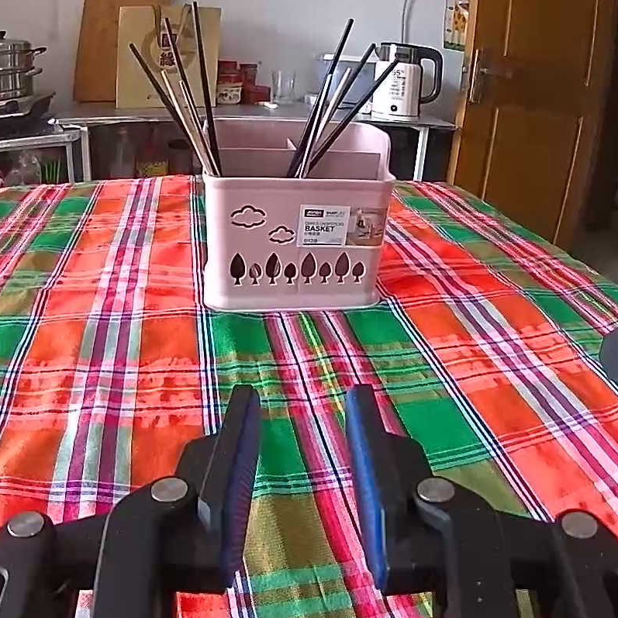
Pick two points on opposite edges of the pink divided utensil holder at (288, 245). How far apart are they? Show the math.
Real size ~ 13.8 cm
Opposite edges: (206, 213), (386, 219)
Size in pixels = sqrt((386 - 206)**2 + (219 - 213)**2) = 180 px
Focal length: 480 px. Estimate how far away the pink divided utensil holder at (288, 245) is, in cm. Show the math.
Distance = focal length * real size / size in pixels = 480 * 13.8 / 180 = 36.8 cm
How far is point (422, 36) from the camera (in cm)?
169.8
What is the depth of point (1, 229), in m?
0.484
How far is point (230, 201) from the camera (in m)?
0.341
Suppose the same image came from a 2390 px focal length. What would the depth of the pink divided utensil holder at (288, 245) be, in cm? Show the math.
Distance = focal length * real size / size in pixels = 2390 * 13.8 / 180 = 183.2 cm
